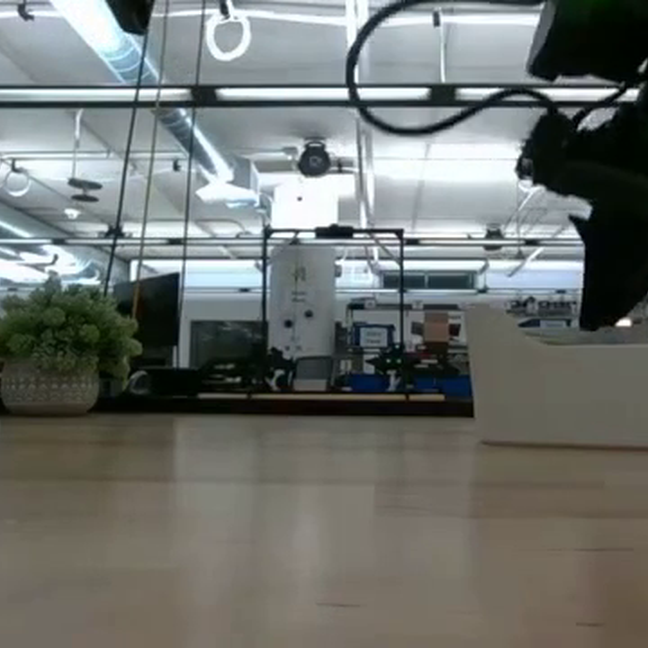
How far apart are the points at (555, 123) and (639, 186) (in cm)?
10.2
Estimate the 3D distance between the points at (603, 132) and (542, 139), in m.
0.040
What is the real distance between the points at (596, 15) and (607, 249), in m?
0.138
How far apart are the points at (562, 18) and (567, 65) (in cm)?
3.3
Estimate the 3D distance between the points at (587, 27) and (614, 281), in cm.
15.2
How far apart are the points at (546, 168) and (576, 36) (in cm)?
8.6
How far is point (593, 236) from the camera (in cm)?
37.6
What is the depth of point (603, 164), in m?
0.318
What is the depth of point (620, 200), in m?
0.311
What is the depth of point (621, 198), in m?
0.310
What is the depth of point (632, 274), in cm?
36.5
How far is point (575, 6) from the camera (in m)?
0.340
